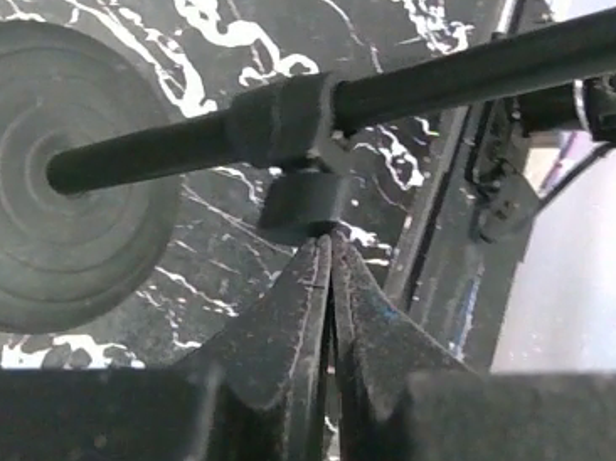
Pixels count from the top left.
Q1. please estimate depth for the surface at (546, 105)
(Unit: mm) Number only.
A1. 501

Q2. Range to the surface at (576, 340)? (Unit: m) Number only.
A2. 0.644

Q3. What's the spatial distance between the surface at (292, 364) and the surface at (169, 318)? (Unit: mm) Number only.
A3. 234

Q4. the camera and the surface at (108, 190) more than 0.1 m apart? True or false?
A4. true

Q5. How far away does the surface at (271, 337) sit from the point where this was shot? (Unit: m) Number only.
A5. 0.091

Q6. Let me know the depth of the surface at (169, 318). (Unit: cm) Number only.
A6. 30.6

